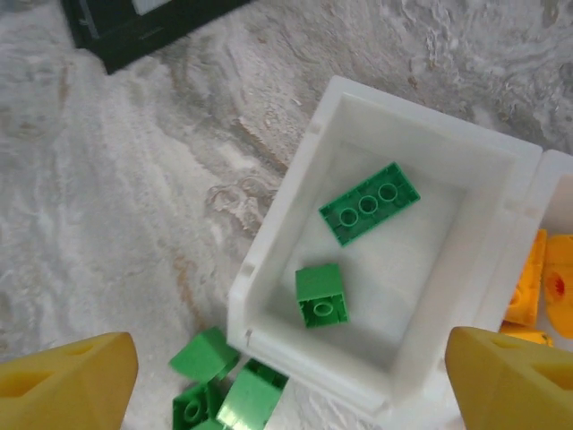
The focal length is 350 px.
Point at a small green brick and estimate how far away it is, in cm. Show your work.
Pixel: (253, 396)
Edge pixels: (230, 389), (272, 411)
Apparent size = √((272 - 230)² + (411 - 389)²) = 47 px
Real size ≈ 3.1 cm
Distance from the camera = focal length × real size / apparent size = 350 × 3.1 / 47 = 23.1 cm
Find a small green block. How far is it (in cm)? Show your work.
Pixel: (387, 193)
Edge pixels: (330, 228), (408, 179)
Apparent size = √((408 - 330)² + (228 - 179)²) = 92 px
Real size ≈ 6.3 cm
Distance from the camera = focal length × real size / apparent size = 350 × 6.3 / 92 = 24.0 cm
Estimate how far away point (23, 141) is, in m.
0.325
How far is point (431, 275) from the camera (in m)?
0.249
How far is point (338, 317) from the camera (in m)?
0.246
